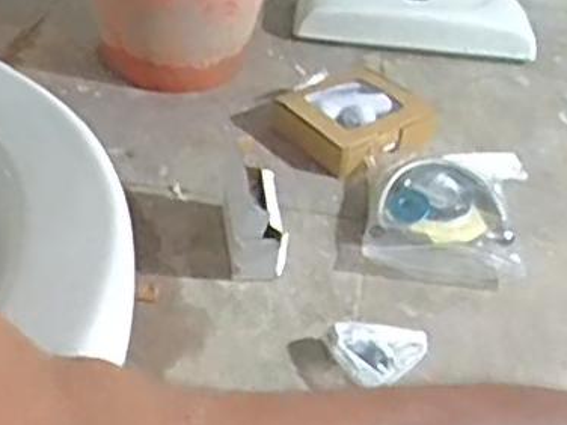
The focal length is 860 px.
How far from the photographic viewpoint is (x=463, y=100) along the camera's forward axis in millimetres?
1133

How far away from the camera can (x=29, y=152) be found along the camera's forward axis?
377 mm

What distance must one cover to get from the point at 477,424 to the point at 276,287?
0.577 meters

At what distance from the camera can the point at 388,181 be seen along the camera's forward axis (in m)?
0.964

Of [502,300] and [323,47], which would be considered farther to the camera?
[323,47]

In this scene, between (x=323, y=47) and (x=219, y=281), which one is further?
(x=323, y=47)

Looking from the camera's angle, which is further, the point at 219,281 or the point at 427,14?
the point at 427,14

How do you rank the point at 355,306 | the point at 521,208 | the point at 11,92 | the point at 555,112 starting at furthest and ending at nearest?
the point at 555,112
the point at 521,208
the point at 355,306
the point at 11,92

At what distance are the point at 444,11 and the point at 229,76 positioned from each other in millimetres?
343

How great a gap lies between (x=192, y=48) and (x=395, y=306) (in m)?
0.417

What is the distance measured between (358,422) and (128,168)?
78.7 centimetres

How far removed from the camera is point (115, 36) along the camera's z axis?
1087 mm

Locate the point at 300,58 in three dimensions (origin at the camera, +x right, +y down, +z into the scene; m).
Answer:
(0.023, -0.210, 1.180)

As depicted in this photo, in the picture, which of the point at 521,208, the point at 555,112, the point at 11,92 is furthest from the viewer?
the point at 555,112

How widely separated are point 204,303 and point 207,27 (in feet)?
1.253

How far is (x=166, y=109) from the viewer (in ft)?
3.525

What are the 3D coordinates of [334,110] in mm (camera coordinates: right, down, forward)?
(60, -122, 1043)

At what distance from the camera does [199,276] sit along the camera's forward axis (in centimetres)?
86.9

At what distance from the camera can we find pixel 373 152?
102.0cm

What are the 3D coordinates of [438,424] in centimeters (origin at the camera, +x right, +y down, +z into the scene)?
(4.6, 6.3, 25.7)

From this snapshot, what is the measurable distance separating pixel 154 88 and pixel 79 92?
0.321 feet

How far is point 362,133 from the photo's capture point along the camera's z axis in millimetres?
1032

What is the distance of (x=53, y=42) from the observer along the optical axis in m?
1.291
